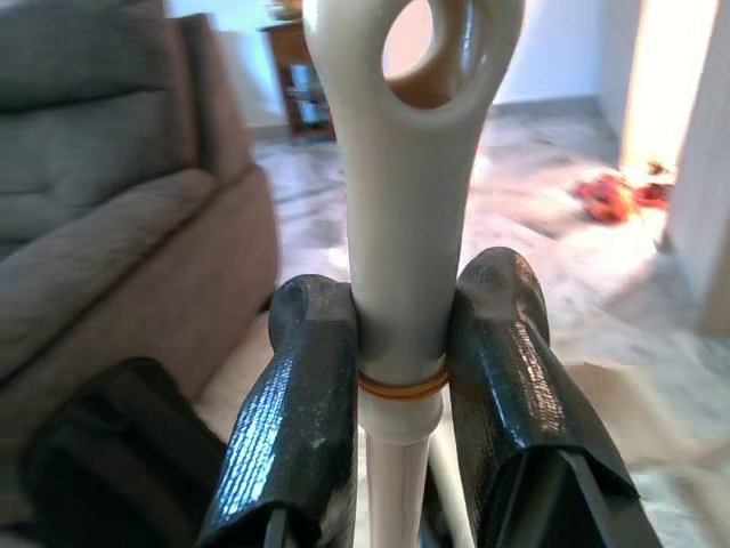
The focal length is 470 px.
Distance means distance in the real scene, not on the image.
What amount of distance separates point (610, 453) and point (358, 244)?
4.9 cm

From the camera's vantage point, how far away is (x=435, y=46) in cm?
6.7

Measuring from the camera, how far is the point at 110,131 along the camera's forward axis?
0.974 m

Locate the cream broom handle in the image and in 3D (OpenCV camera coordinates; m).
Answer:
(399, 228), at (0.005, -0.007, 0.075)

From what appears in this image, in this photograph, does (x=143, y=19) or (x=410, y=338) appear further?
(x=143, y=19)

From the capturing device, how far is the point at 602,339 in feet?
3.765

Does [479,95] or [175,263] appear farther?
[175,263]

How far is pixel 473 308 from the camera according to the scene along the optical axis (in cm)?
8.2

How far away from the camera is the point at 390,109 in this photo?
6.2cm

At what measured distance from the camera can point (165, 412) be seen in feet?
2.712

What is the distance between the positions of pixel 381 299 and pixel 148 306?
90.3 cm

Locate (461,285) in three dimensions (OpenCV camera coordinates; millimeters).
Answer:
(18, 3, 92)

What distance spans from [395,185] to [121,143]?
1.078 m

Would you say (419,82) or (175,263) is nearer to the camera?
(419,82)

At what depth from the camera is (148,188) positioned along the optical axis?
0.963 metres

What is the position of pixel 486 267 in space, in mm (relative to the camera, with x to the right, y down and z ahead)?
(25, -1, 98)

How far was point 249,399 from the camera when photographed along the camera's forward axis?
0.065m

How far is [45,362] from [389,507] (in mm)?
841
